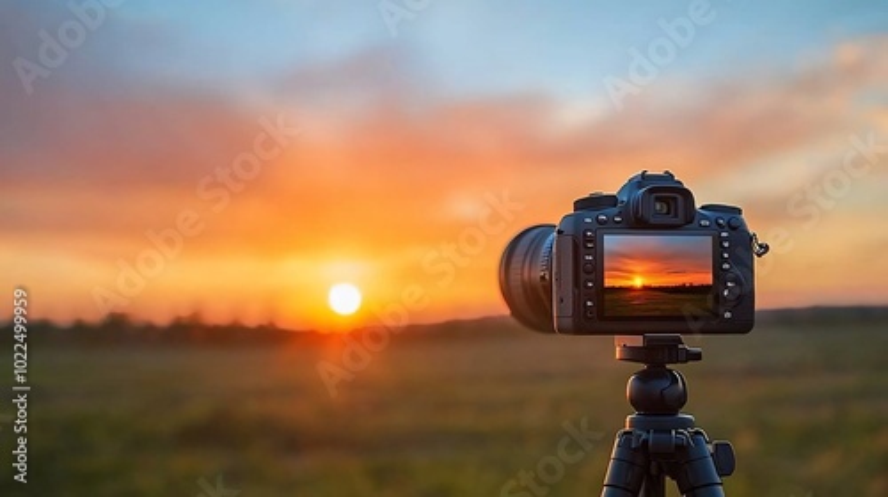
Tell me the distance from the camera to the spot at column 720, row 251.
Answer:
Depth: 1.010 meters.
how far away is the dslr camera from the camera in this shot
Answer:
About 0.991 meters from the camera.
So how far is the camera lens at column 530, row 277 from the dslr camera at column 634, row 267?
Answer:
Around 0.121 meters.
